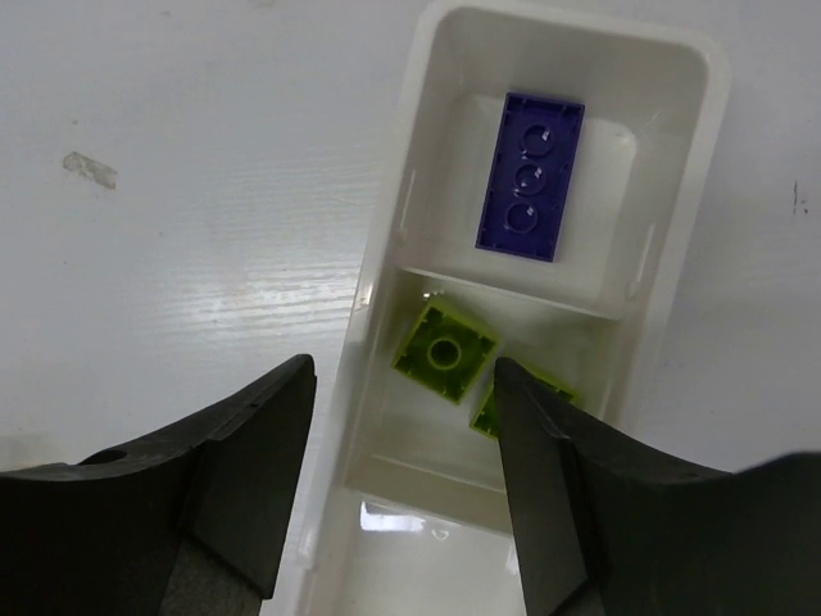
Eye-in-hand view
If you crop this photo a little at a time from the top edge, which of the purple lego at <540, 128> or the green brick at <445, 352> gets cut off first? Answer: the purple lego
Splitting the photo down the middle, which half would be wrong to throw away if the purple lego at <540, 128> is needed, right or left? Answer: right
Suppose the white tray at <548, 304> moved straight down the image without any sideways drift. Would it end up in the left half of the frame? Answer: no
